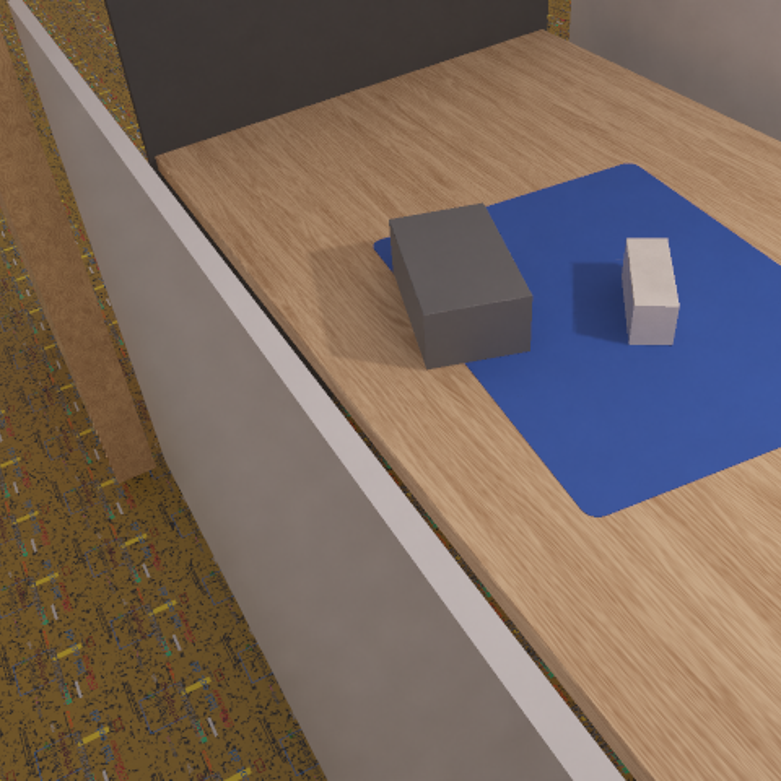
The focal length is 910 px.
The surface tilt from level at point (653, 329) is 90 deg.
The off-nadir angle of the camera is 48 deg.
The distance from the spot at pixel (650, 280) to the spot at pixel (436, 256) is 24.9 cm.
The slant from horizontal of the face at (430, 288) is 0 deg.
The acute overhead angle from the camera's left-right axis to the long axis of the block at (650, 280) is 83 deg.
